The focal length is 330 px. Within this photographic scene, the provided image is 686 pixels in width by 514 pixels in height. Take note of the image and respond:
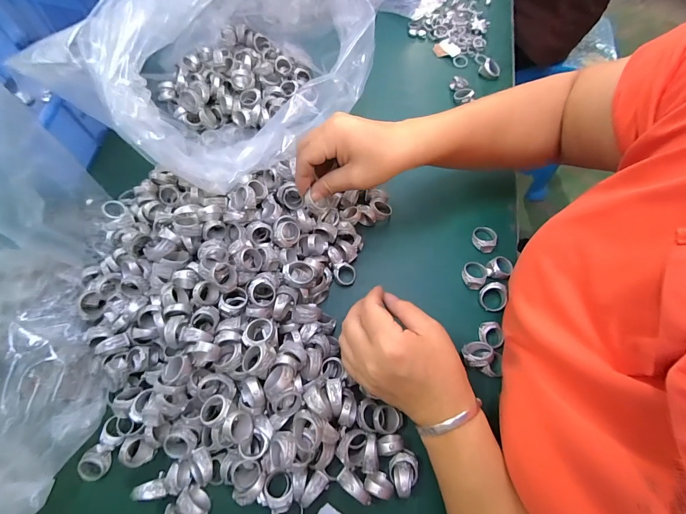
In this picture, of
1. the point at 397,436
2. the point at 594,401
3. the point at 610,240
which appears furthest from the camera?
the point at 397,436

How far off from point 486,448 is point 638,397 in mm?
106

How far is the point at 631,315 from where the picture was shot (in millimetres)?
193

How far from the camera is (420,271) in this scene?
1.234 ft

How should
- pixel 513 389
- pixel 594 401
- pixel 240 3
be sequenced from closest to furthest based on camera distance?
pixel 594 401, pixel 513 389, pixel 240 3

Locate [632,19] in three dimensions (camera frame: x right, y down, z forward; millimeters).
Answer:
(1363, -1119, 1541)

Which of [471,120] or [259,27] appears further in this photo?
[259,27]

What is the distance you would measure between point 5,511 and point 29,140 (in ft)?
1.036

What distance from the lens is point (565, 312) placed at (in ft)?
0.756

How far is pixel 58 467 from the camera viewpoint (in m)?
0.248

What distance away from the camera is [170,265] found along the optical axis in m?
0.313

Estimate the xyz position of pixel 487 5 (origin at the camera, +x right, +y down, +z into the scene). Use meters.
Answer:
(0.248, -0.431, 0.559)

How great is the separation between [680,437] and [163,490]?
1.093ft

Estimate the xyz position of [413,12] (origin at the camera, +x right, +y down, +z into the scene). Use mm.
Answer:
(116, -405, 540)

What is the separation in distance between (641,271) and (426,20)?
1.721 feet

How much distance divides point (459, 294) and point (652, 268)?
0.183 meters

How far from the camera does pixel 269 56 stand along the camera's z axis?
479 mm

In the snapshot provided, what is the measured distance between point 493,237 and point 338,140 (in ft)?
0.698

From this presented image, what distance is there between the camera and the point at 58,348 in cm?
30.3

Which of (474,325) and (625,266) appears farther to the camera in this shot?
(474,325)

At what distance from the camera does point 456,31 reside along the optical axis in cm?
52.2

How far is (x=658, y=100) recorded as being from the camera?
0.704 ft
